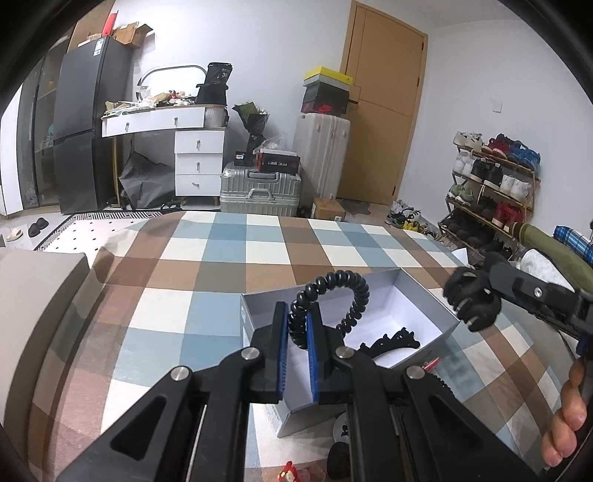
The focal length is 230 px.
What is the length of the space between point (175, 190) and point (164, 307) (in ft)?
4.793

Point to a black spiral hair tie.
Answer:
(352, 293)

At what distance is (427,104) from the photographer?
1.653 m

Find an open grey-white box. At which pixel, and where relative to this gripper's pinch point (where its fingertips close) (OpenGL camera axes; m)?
(441, 319), offset (0.147, -0.032, -0.062)

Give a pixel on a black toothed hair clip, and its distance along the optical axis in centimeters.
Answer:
(393,339), 20.1 centimeters

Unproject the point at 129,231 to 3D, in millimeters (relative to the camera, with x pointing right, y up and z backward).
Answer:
(-281, 37, -308)

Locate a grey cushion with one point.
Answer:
(37, 297)

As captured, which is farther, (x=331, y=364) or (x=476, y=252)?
(x=476, y=252)

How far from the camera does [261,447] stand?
0.118 meters

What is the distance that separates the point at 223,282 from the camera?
0.270 metres

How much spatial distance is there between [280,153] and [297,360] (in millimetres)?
1243

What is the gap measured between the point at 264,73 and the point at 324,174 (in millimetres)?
1001

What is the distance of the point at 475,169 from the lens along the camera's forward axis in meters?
1.050

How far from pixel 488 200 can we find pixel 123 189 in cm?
260.4

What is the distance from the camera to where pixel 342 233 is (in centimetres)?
45.6

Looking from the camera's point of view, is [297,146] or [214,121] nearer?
[214,121]

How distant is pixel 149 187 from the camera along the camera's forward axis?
1.343 m

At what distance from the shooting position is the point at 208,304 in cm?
23.3

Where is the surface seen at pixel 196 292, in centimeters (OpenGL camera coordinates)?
(-11.7, -4.5, -24.6)

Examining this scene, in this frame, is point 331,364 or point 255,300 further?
point 255,300

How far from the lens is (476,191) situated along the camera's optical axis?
1.196 metres
